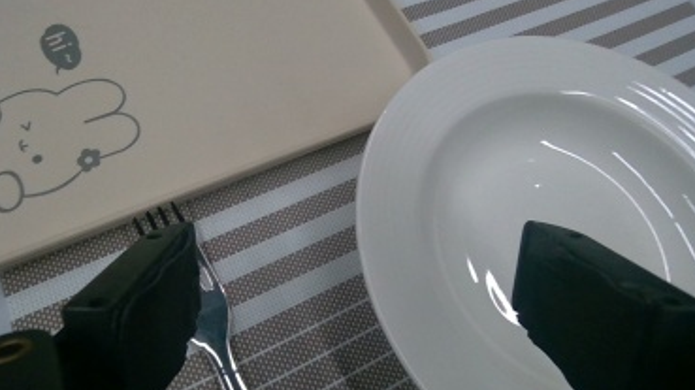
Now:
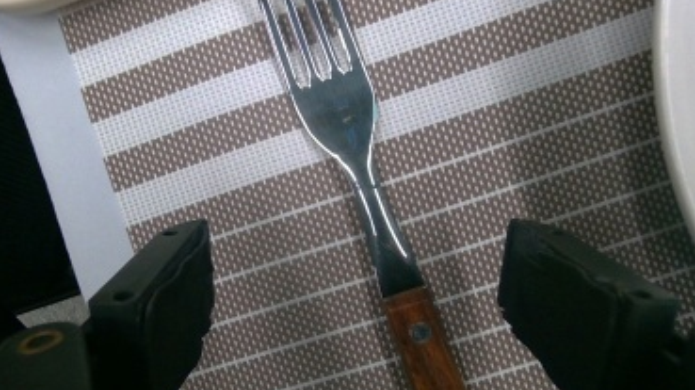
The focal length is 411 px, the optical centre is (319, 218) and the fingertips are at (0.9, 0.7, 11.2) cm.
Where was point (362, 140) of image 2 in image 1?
[221, 335]
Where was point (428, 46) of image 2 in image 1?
[253, 272]
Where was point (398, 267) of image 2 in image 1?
out of view
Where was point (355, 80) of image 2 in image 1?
[215, 295]
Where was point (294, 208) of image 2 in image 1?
out of view
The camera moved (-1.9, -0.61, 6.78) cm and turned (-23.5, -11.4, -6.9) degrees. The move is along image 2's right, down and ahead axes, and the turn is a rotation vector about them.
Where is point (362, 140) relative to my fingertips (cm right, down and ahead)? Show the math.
In image 1: (221, 335)
Lens distortion: small
Without the rotation = (221, 335) rotated by (23.5, 11.4, 6.9) degrees = (304, 155)
Parallax in x = 304 − 362 = -58 px
Pixels from centre = 304 − 319 = -15 px
Depth = (focal length × move right − pixels from centre × move ahead) / parallax = (411 × (-1.9) − (-15) × 6.78) / (-58) = (-780.9 − (-101.7)) / (-58) = -679.2 / (-58) = 11.7 cm
Right of the camera = (x − centre x) × depth / focal length = (362 − 319) × 11.7 / 411 = 1.2 cm
Down from the camera = (y − centre y) × depth / focal length = (140 − 218) × 11.7 / 411 = -2.2 cm
From the fingertips = (right, down, depth) − fingertips = (1.2, -2.2, 11.7) − (0.9, 0.7, 11.2) = (0.3, -2.9, 0.5) cm
Between the fingers? no
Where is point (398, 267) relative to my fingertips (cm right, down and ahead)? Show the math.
In image 1: out of view, so can't triangulate
Depth by eye ≈ 12.1 cm
Right of the camera = (x − centre x) × depth / focal length = (398 − 319) × 12.1 / 411 = 2.3 cm
Down from the camera = (y − centre y) × depth / focal length = (267 − 218) × 12.1 / 411 = 1.4 cm
From the fingertips = (right, down, depth) − fingertips = (2.3, 1.4, 12.1) − (0.9, 0.7, 11.2) = (1.4, 0.7, 0.9) cm
Between the fingers? maybe
